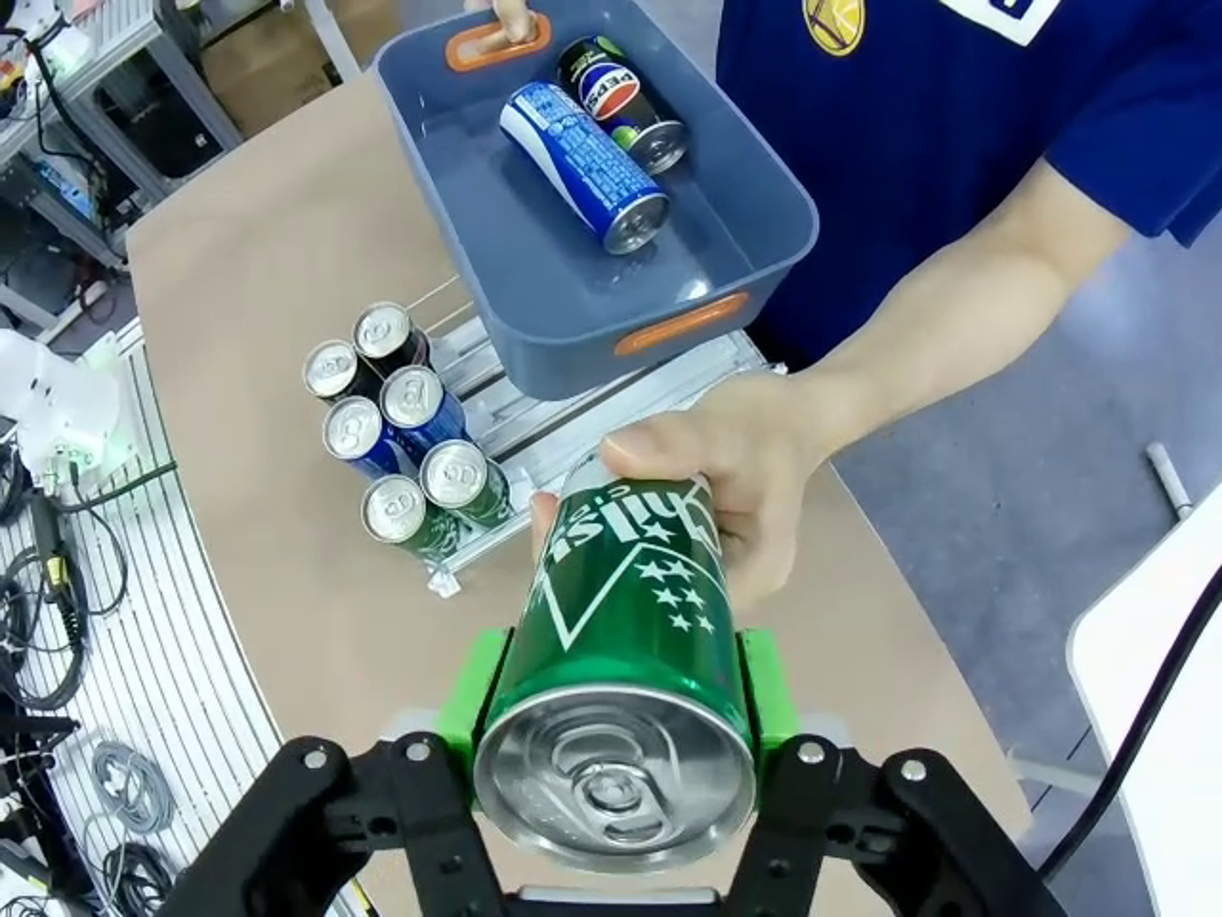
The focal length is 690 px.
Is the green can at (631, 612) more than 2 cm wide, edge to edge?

Yes.

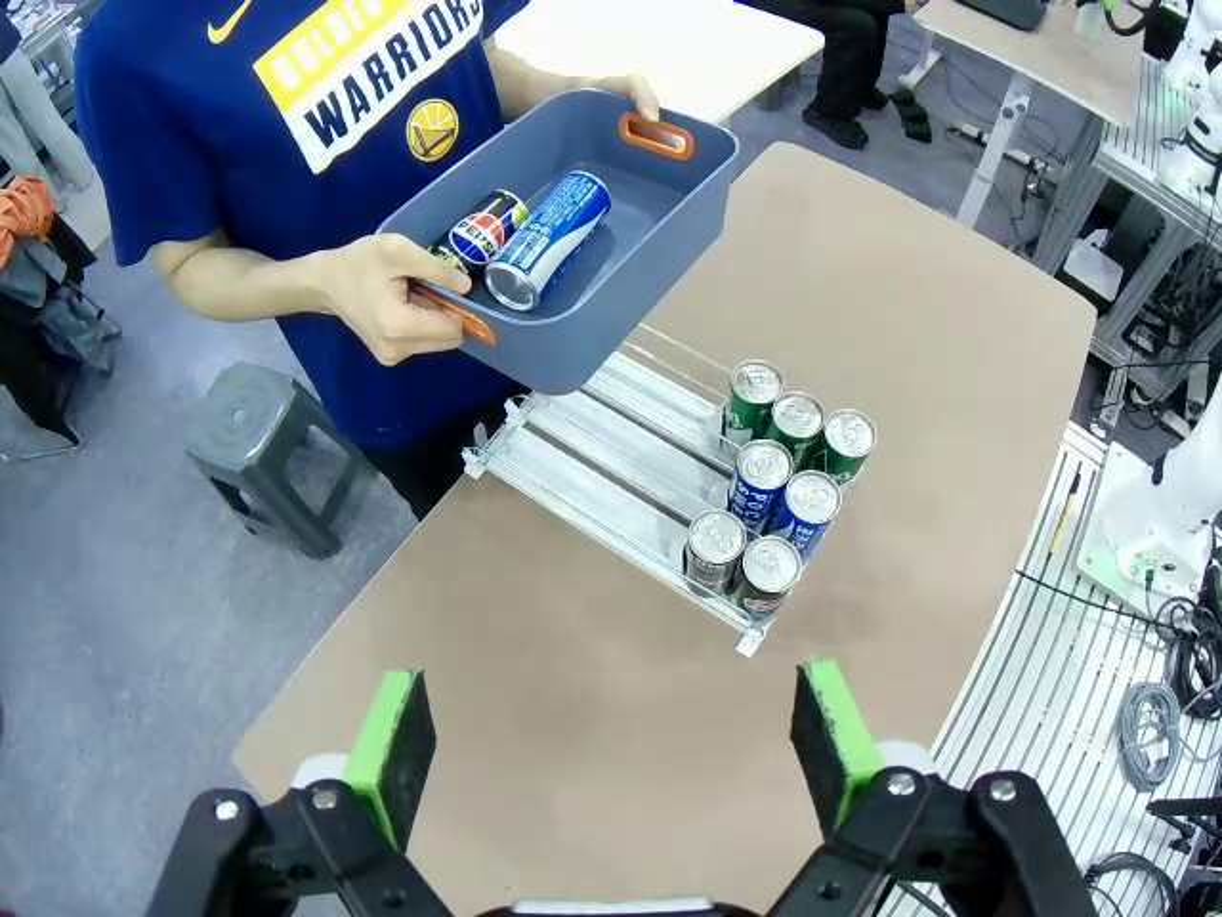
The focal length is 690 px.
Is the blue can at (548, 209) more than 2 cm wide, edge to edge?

Yes.

